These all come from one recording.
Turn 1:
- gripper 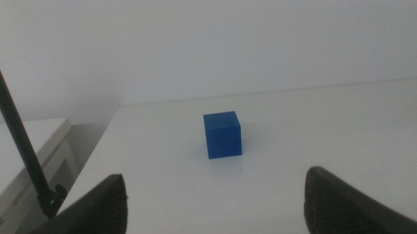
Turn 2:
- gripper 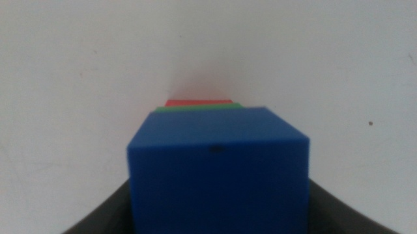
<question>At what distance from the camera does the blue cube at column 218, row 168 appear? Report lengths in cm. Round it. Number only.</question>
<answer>9</answer>
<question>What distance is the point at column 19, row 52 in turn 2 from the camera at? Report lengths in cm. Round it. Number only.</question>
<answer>21</answer>
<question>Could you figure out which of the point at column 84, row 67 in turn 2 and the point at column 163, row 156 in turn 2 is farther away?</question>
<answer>point at column 84, row 67 in turn 2</answer>
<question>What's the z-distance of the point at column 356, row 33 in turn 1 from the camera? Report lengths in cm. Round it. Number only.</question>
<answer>59</answer>
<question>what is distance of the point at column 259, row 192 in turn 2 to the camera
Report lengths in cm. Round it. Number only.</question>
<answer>9</answer>
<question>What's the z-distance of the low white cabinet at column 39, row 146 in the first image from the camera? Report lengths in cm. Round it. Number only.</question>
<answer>52</answer>
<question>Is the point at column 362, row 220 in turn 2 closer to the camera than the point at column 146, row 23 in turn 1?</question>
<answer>Yes.</answer>
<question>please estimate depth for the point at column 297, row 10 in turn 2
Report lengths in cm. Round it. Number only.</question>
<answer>22</answer>
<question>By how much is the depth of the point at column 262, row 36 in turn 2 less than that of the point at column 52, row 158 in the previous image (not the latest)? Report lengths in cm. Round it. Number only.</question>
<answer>34</answer>
